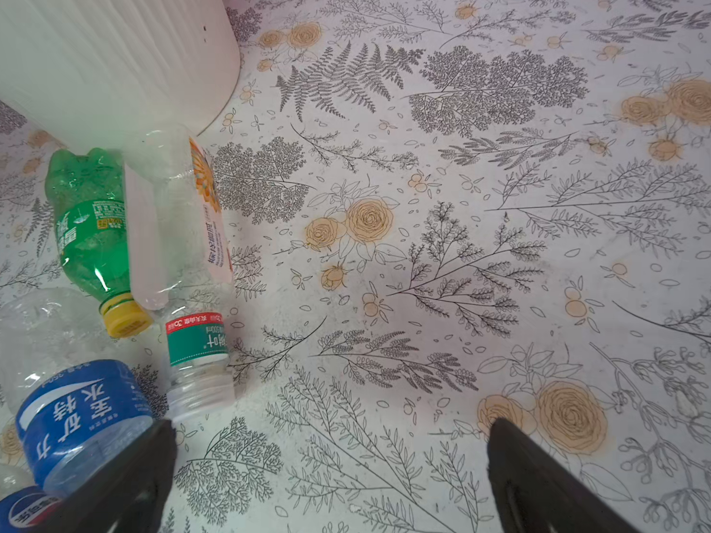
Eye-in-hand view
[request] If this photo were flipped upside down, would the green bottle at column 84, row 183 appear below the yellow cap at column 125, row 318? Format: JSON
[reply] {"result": "yes"}
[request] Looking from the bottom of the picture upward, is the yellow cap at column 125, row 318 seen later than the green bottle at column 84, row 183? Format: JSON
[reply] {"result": "no"}
